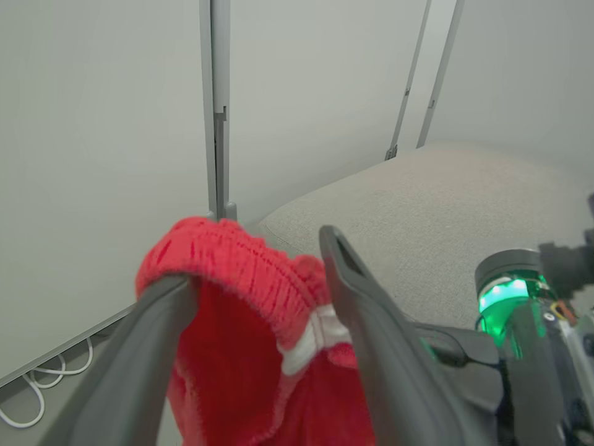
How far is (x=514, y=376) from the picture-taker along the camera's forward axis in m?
0.120

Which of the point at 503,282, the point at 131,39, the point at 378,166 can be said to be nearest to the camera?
the point at 503,282

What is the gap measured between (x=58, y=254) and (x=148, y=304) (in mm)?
595

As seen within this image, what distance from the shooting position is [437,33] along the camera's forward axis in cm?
125.5

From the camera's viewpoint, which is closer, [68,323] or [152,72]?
[152,72]

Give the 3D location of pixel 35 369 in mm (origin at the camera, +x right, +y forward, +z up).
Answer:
(-550, 583, -311)

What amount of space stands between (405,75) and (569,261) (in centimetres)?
150.6

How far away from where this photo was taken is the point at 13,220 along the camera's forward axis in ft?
1.433

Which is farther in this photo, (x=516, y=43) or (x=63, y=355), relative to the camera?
(x=516, y=43)

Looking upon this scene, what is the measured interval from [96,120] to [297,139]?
0.584 m

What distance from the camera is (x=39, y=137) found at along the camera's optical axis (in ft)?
1.394

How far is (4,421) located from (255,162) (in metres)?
0.775

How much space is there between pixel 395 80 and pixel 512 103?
0.449 meters

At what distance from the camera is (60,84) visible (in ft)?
1.380

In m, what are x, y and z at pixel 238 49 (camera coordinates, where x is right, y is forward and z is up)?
(-0.130, 0.649, 0.387)

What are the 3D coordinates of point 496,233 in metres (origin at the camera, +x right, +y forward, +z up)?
(0.341, 0.536, -0.018)

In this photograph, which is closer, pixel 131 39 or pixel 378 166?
pixel 131 39

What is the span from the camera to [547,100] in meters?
1.071

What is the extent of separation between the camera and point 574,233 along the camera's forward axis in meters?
0.568

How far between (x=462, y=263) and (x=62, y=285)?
698mm

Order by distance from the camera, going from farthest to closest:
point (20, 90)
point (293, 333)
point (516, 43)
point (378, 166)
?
point (516, 43), point (378, 166), point (20, 90), point (293, 333)

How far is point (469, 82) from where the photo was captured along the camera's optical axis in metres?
1.243

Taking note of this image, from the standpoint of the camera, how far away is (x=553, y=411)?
101 mm
